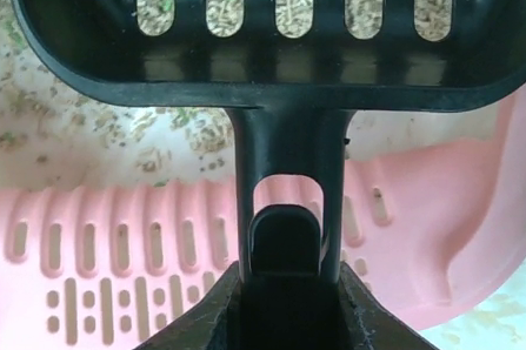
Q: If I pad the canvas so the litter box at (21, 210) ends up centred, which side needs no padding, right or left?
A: right
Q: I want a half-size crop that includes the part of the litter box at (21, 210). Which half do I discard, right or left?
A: right
